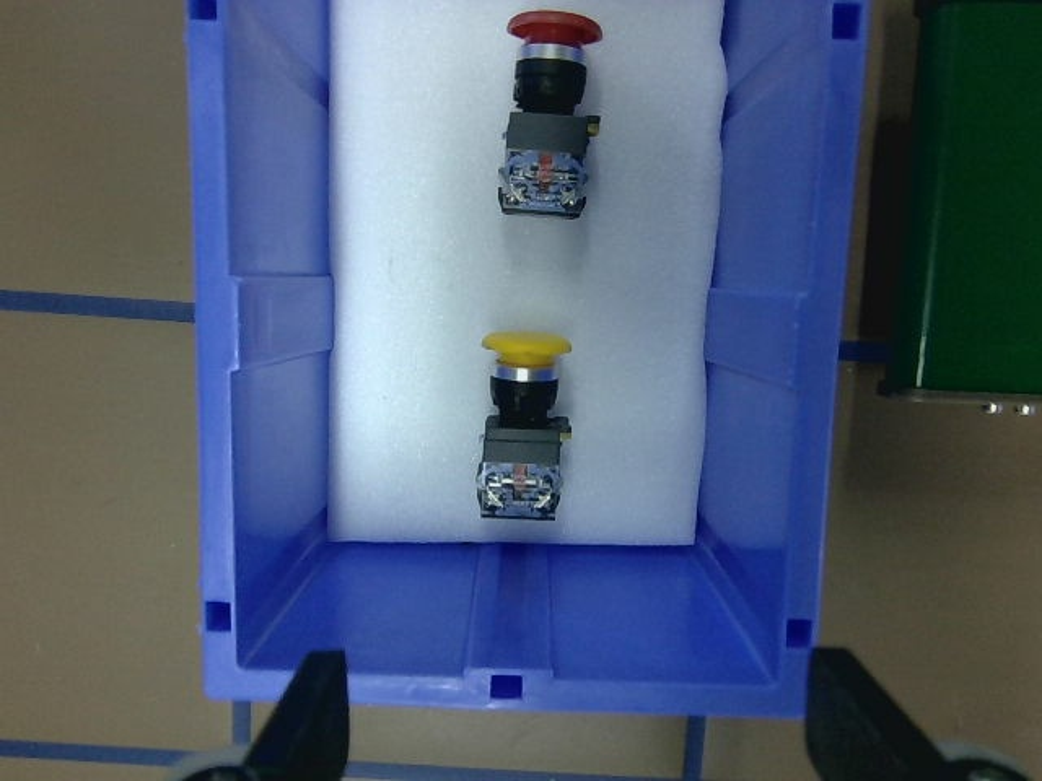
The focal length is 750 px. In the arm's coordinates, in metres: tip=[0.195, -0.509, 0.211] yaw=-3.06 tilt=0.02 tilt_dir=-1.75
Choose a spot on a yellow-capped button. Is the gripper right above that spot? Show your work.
Yellow-capped button: pixel (523, 349)
Spot straight below the gripper: (555, 492)
Error right in the image: about -0.012 m
Error up in the image: about 0.061 m
Image right, in the arm's axes = (cos(yaw), sin(yaw)) = (cos(-3.06), sin(-3.06)) = (-0.997, -0.082)
Image up, in the arm's axes = (-sin(yaw), cos(yaw)) = (0.082, -0.997)
Move = error right * image right + error up * image up = -0.012 * (-0.997, -0.082) + 0.061 * (0.082, -0.997) = (0.017, -0.060) m
New position = tip + move = (0.195, -0.509) + (0.017, -0.060) = (0.212, -0.569) m
Length of the move = sqrt(0.017^2 + (-0.060)^2) = 0.062 m
Lined up (within 0.02 m)? 0.062 >= 0.02, so no
